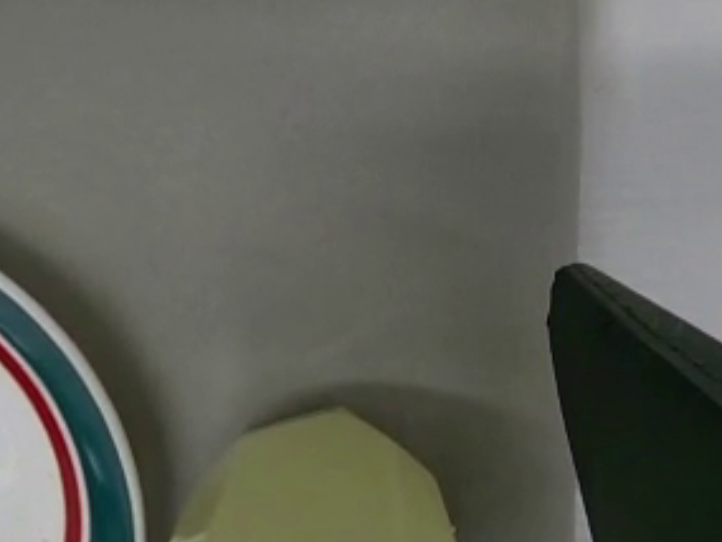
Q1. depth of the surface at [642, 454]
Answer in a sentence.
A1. In this image, the depth of the surface at [642, 454] is roughly 112 millimetres.

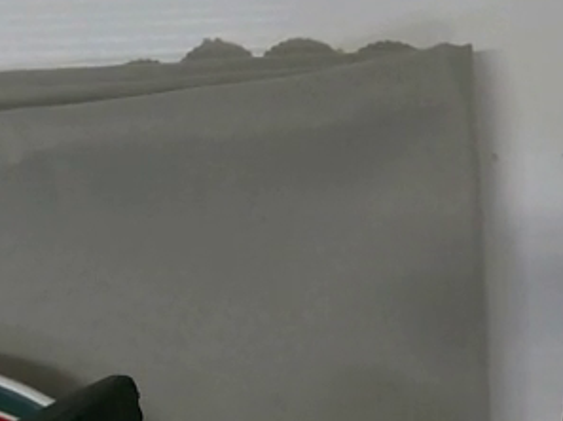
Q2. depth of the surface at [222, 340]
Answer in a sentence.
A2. In this image, the depth of the surface at [222, 340] is roughly 299 millimetres.

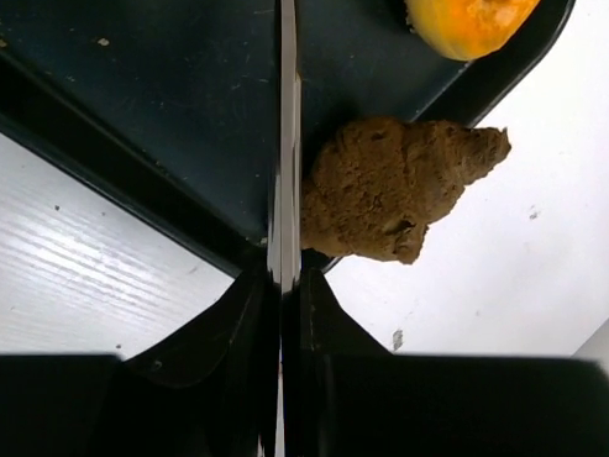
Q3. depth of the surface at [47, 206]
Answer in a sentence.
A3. In this image, the depth of the surface at [47, 206] is roughly 194 millimetres.

